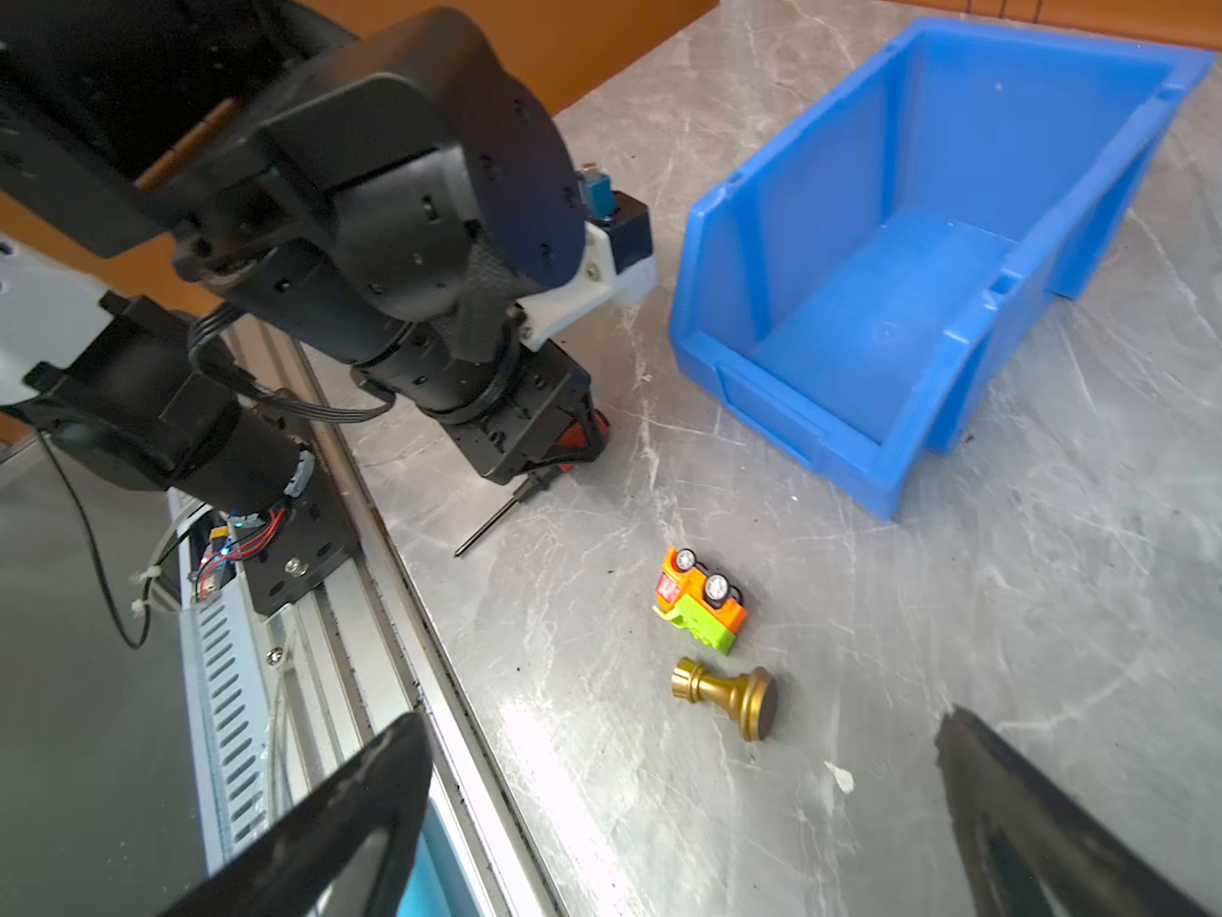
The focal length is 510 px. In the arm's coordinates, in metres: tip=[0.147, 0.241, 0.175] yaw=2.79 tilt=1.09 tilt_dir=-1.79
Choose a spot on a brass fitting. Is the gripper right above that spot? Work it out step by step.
Brass fitting: at (728, 694)
Where the gripper would land: (768, 786)
Error right in the image ≈ -0.013 m
Error up in the image ≈ 0.033 m
Image right, in the arm's axes = (cos(yaw), sin(yaw)) = (cos(2.79), sin(2.79)) = (-0.939, 0.344)
Image up, in the arm's axes = (-sin(yaw), cos(yaw)) = (-0.344, -0.939)
Move = error right × image right + error up × image up = -0.013 × (-0.939, 0.344) + 0.033 × (-0.344, -0.939) = (0.001, -0.035) m
New position = tip + move = (0.147, 0.241) + (0.001, -0.035) = (0.148, 0.206) m
Length of the move = √(0.001² + (-0.035)²) = 0.035 m
Lined up (within 0.02 m)? 0.035 ≥ 0.02, so no
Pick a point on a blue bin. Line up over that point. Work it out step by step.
Blue bin: at (761, 238)
Where the gripper would land: (768, 786)
Error right in the image ≈ 0.028 m
Error up in the image ≈ 0.252 m
Image right, in the arm's axes = (cos(yaw), sin(yaw)) = (cos(2.79), sin(2.79)) = (-0.939, 0.344)
Image up, in the arm's axes = (-sin(yaw), cos(yaw)) = (-0.344, -0.939)
Move = error right × image right + error up × image up = 0.028 × (-0.939, 0.344) + 0.252 × (-0.344, -0.939) = (-0.113, -0.227) m
New position = tip + move = (0.147, 0.241) + (-0.113, -0.227) = (0.034, 0.014) m
Length of the move = √((-0.113)² + (-0.227)²) = 0.254 m
Already lined up (within 0.02 m)? 0.254 ≥ 0.02, so no
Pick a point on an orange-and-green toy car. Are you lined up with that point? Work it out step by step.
Orange-and-green toy car: at (698, 598)
Where the gripper would land: (768, 786)
Error right in the image ≈ -0.025 m
Error up in the image ≈ 0.073 m
Image right, in the arm's axes = (cos(yaw), sin(yaw)) = (cos(2.79), sin(2.79)) = (-0.939, 0.344)
Image up, in the arm's axes = (-sin(yaw), cos(yaw)) = (-0.344, -0.939)
Move = error right × image right + error up × image up = -0.025 × (-0.939, 0.344) + 0.073 × (-0.344, -0.939) = (-0.002, -0.077) m
New position = tip + move = (0.147, 0.241) + (-0.002, -0.077) = (0.145, 0.164) m
Length of the move = √((-0.002)² + (-0.077)²) = 0.077 m
Lined up (within 0.02 m)? 0.077 ≥ 0.02, so no
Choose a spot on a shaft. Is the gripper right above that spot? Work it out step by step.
Shaft: at (491, 523)
Where the gripper would land: (768, 786)
Error right in the image ≈ -0.163 m
Error up in the image ≈ 0.137 m
Image right, in the arm's axes = (cos(yaw), sin(yaw)) = (cos(2.79), sin(2.79)) = (-0.939, 0.344)
Image up, in the arm's axes = (-sin(yaw), cos(yaw)) = (-0.344, -0.939)
Move = error right × image right + error up × image up = -0.163 × (-0.939, 0.344) + 0.137 × (-0.344, -0.939) = (0.106, -0.185) m
New position = tip + move = (0.147, 0.241) + (0.106, -0.185) = (0.253, 0.056) m
Length of the move = √(0.106² + (-0.185)²) = 0.213 m
Lined up (within 0.02 m)? 0.213 ≥ 0.02, so no
